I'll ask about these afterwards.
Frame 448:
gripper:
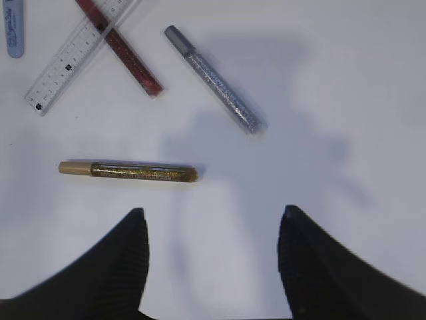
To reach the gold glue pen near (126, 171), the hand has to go left.
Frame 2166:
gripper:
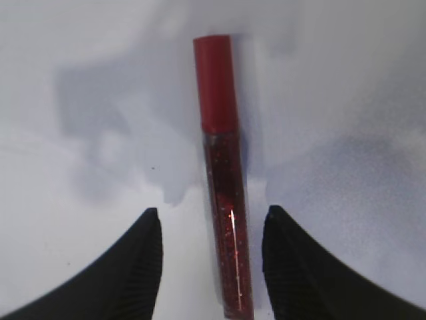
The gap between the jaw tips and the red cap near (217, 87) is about five centimetres.
